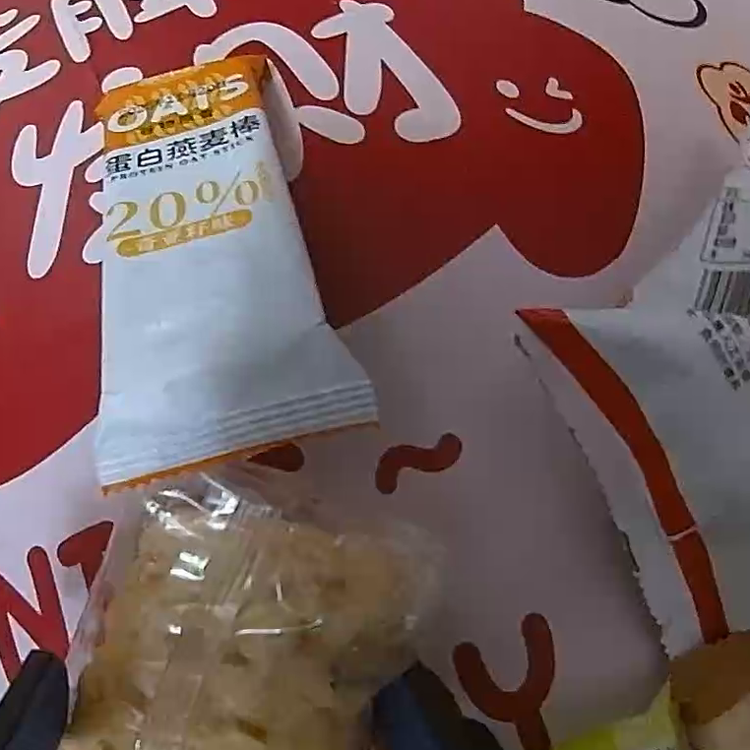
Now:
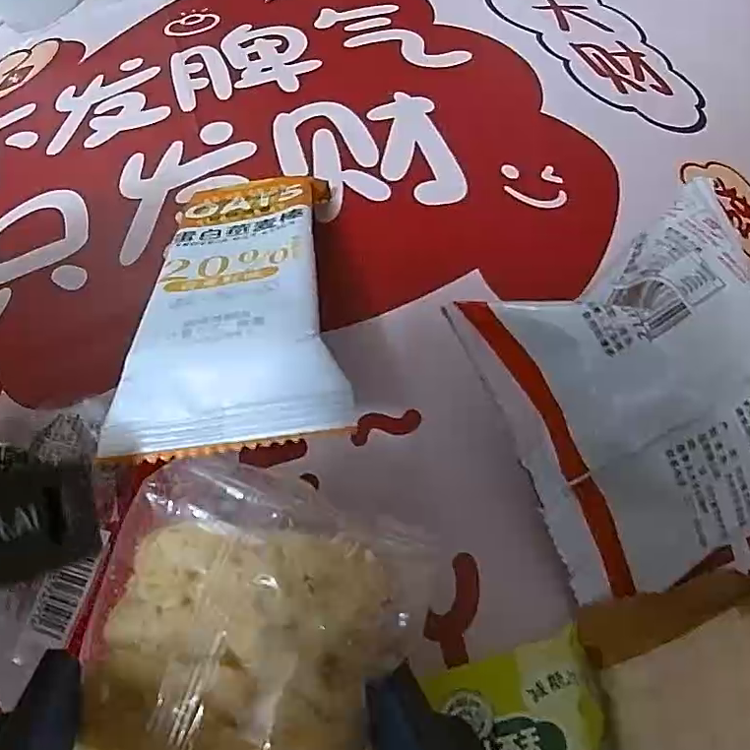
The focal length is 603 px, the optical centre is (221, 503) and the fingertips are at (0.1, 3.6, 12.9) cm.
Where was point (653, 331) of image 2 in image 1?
out of view
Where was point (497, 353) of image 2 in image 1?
[581, 383]
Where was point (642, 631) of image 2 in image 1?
[734, 673]
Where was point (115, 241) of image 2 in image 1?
[19, 246]
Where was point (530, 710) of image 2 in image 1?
out of view
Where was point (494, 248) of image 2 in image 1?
[512, 195]
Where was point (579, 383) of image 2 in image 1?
[688, 420]
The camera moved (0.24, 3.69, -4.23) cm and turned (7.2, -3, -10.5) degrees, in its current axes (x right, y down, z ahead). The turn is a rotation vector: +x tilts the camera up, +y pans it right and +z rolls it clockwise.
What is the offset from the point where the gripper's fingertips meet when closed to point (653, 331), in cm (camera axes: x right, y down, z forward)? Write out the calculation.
Same point in image 1: out of view, so can't triangulate
Estimated depth ≈ 10.0 cm
Right of the camera ≈ 9.1 cm
Down from the camera ≈ -3.6 cm
Offset = (right, down, depth) - fingertips = (9.1, -3.6, 10.0) - (0.1, 3.6, 12.9) = (9.0, -7.2, -2.9) cm
Would closing now pinch that exact spot? no
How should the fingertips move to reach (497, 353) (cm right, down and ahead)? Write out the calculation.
Same point in image 1: (581, 383)
Lens distortion: noticeable, but triangulation still works here
Without the rotation = (581, 383) rotated by (-7.2, 3, 10.5) degrees = (631, 529)
Shift in y = 529 - 353 = 176 px
Pixels from centre = 529 - 503 = 26 px
Depth = (focal length × move down - pixels from centre × move ahead) / shift = (603 × 3.69 - 26 × (-4.23)) / 176 = (2225.07 - (-109.98)) / 176 = 2335.05 / 176 = 13.3 cm
Right of the camera ≈ 6.7 cm
Down from the camera ≈ -3.7 cm
Offset = (right, down, depth) - fingertips = (6.7, -3.7, 13.3) - (0.1, 3.6, 12.9) = (6.6, -7.3, 0.4) cm
Would closing now pinch that exact spot? no
